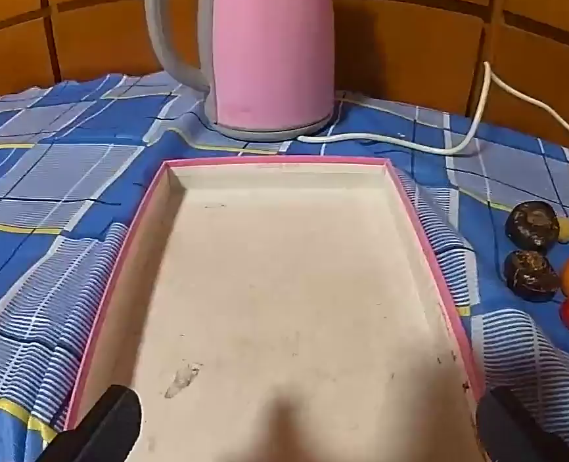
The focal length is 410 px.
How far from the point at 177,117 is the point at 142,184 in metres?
0.155

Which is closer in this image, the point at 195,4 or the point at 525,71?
the point at 525,71

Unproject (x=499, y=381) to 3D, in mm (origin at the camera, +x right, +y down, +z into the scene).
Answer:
(119, 82, 190)

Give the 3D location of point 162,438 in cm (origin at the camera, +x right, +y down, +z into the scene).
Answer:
(-6.0, 9.7, 16.8)

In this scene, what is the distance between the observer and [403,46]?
0.485 meters

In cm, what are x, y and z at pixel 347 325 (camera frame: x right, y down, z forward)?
(3.6, 5.3, 22.3)

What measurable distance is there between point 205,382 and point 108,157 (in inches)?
11.65

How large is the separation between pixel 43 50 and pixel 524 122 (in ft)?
2.810

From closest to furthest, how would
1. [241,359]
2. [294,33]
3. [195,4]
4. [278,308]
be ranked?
[241,359]
[278,308]
[294,33]
[195,4]

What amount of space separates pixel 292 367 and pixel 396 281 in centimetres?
9.1

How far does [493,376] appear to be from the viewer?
0.637 ft

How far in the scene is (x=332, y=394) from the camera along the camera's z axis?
0.188m

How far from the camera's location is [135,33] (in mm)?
592

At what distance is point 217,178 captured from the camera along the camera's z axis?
0.327 meters

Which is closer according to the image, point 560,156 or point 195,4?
point 560,156

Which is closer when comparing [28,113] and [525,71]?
[525,71]

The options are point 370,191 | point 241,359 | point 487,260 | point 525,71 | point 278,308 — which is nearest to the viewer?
point 241,359

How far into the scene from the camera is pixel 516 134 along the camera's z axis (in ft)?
1.508

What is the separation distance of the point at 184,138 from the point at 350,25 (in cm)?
27.8

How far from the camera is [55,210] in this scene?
32.8 centimetres

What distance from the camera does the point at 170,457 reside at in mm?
160

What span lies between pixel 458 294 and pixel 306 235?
11.2 cm

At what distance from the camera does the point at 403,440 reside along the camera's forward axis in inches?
6.53
